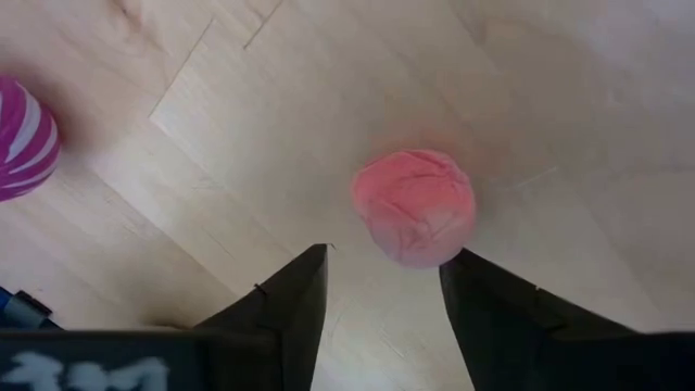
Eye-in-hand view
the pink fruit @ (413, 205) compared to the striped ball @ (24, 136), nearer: The pink fruit.
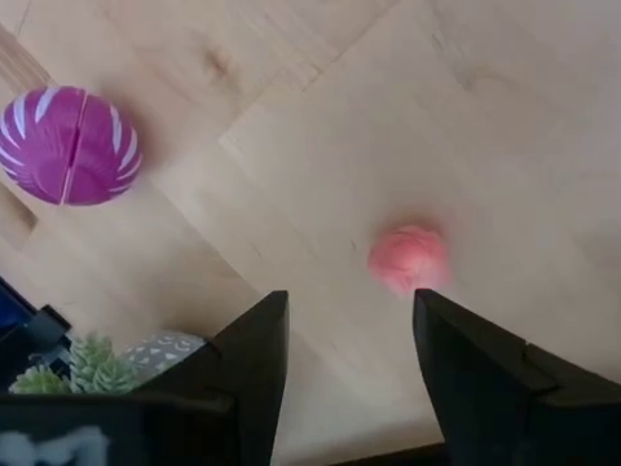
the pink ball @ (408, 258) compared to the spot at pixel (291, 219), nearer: The pink ball @ (408, 258).
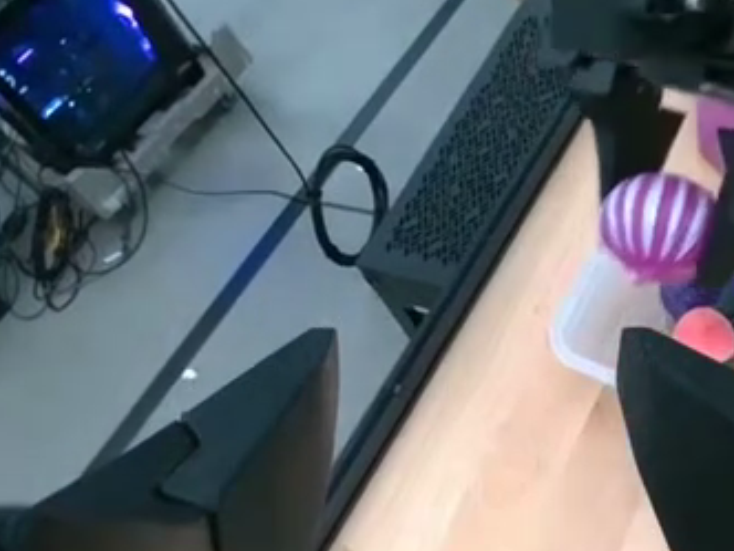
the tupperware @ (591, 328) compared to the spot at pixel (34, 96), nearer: The tupperware @ (591, 328).
